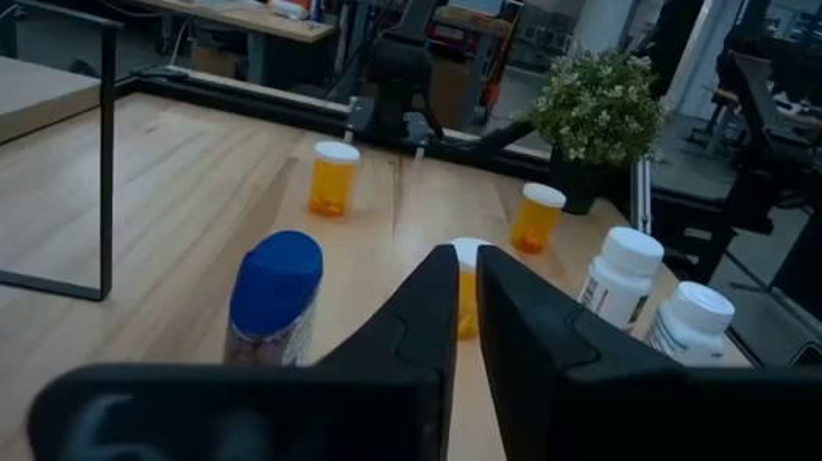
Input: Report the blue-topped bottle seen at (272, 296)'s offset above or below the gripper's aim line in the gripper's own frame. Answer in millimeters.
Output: down by 82 mm
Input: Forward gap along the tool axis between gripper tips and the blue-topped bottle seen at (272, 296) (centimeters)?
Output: 12 cm
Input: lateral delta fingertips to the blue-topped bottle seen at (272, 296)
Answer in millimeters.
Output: left by 88 mm
